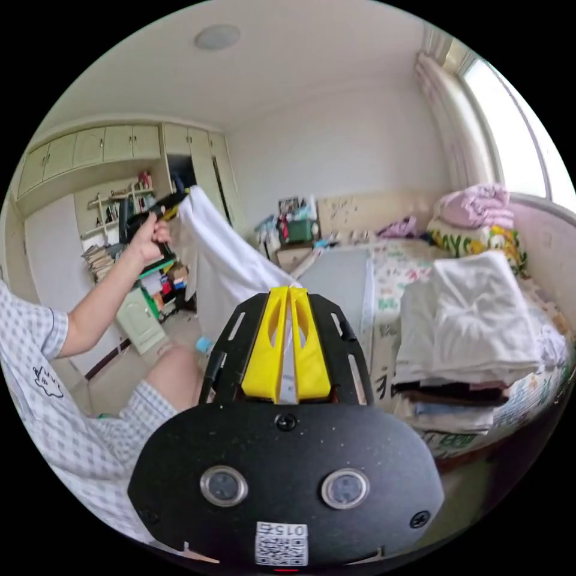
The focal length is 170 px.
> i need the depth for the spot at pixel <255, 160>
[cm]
The spot at pixel <255, 160> sits about 268.2 centimetres away.
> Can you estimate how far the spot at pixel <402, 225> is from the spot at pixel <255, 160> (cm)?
Just about 289.6 centimetres.
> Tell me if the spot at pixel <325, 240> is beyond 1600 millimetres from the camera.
yep
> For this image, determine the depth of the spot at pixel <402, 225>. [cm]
Approximately 204.8 centimetres.
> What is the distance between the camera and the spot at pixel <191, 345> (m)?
It's 1.791 metres away.
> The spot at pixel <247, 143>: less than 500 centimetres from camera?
yep
